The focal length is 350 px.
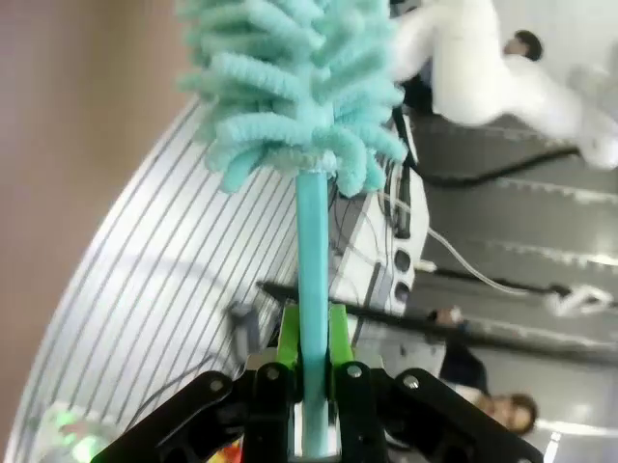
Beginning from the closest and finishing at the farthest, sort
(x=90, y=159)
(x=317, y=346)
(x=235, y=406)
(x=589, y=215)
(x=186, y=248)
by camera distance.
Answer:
1. (x=235, y=406)
2. (x=317, y=346)
3. (x=90, y=159)
4. (x=186, y=248)
5. (x=589, y=215)

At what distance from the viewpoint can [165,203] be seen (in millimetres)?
463

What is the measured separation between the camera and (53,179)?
209mm

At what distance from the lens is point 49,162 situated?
0.20 meters

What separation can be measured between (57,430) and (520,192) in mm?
3331

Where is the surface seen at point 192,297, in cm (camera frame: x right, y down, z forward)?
(-19.4, 7.9, 52.5)

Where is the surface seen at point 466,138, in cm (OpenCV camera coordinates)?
(141.7, -102.4, 295.8)

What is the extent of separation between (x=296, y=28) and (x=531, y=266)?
10.375ft

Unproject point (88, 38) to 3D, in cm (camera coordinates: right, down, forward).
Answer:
(-18.7, -17.2, 20.6)

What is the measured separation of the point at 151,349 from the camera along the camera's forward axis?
461 mm

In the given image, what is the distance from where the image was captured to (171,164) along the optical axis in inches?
18.22

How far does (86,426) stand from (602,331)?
10.169 feet

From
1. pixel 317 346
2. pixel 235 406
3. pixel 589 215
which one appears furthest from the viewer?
pixel 589 215

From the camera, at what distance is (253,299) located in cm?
64.9

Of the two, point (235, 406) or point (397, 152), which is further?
point (397, 152)

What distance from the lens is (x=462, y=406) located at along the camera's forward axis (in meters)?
0.09

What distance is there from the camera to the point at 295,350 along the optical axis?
0.388 feet

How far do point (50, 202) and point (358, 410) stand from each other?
0.26 m

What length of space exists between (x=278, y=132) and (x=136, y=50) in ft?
0.84

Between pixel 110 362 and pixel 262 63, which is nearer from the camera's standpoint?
pixel 262 63

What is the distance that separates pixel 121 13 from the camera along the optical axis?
0.23 meters

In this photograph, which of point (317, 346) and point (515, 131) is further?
point (515, 131)

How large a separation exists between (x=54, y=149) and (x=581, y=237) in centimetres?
337.4
